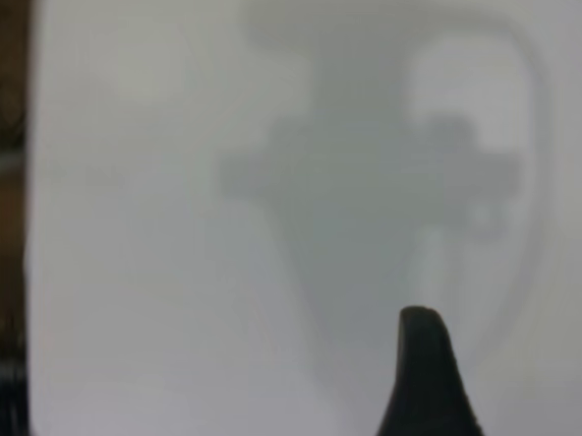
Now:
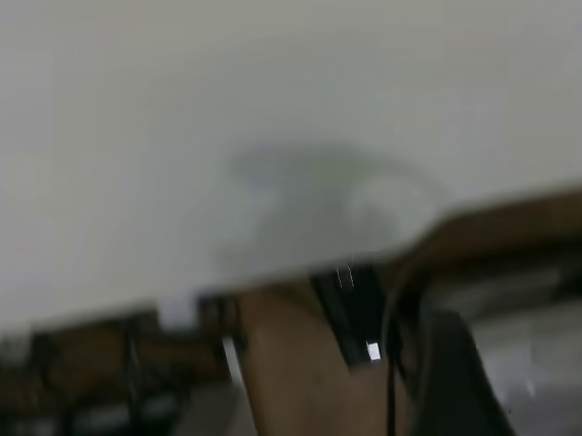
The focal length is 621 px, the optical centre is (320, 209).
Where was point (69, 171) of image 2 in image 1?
[302, 294]
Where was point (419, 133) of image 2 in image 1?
out of view
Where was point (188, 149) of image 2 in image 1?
[462, 326]
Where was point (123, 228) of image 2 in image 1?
[341, 385]
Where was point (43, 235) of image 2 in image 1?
[240, 355]
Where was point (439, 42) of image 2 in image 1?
out of view
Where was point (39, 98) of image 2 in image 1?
[299, 192]
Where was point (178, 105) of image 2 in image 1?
[472, 267]
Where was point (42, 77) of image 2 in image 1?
[312, 168]
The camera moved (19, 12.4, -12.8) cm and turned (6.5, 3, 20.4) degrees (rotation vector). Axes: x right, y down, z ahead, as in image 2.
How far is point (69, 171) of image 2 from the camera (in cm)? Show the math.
Match in image 1: (302, 294)
Lens distortion: small
Without the rotation = (302, 294) rotated by (-6.5, -3, -20.4) degrees = (313, 373)
Parallax in x = 313 − 69 = 244 px
Pixels from centre = 313 − 320 = -7 px
Depth = (focal length × move right − pixels from centre × move ahead) / parallax = (621 × 19 − (-7) × (-12.8)) / 244 = (11799 − 89.6) / 244 = 11709.4 / 244 = 48.0 cm
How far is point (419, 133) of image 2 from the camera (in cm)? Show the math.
Match in image 1: out of view, so can't triangulate
Depth by eye ≈ 47.7 cm
